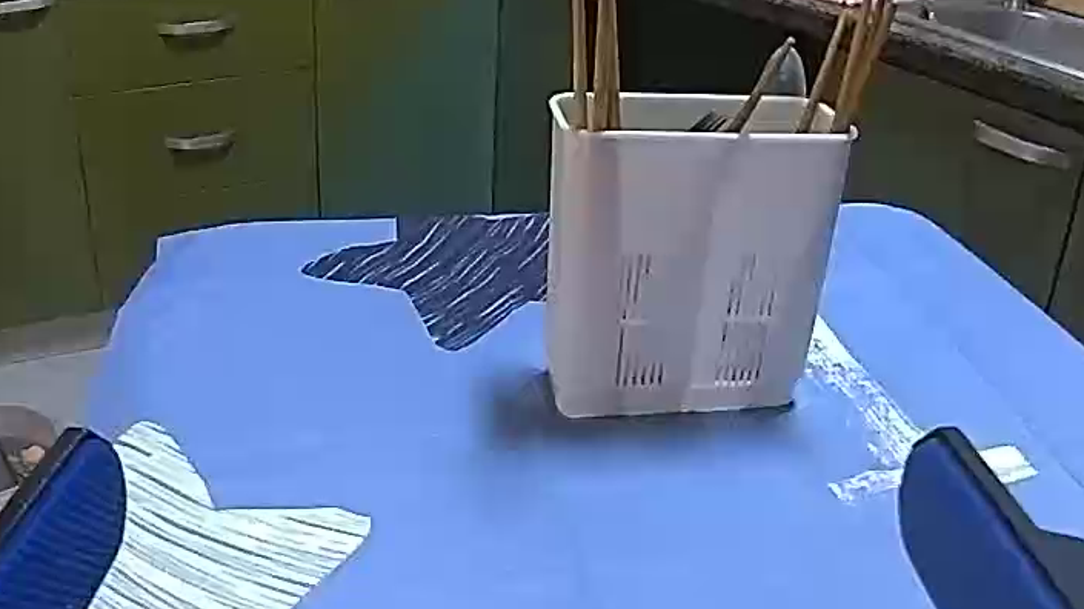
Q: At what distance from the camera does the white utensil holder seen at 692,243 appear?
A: That's 44.4cm.
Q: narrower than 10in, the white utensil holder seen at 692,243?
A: yes
